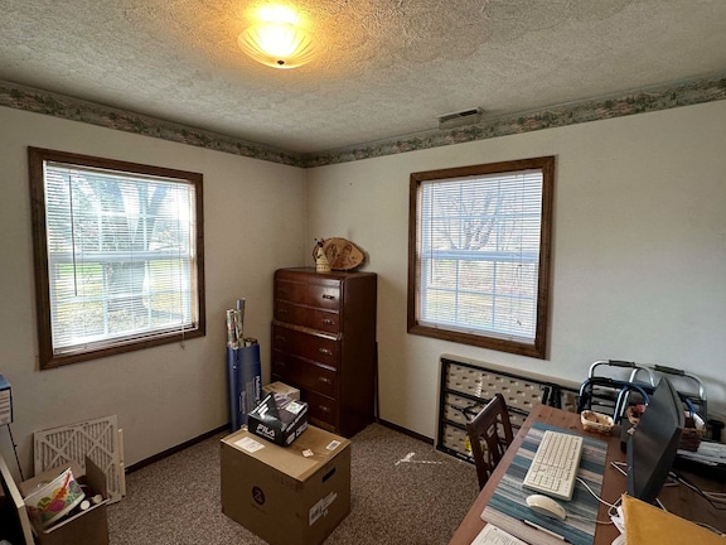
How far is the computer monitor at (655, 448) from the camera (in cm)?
113.4
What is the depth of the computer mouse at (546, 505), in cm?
114.1
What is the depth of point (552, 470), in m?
1.358
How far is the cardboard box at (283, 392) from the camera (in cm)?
315.0
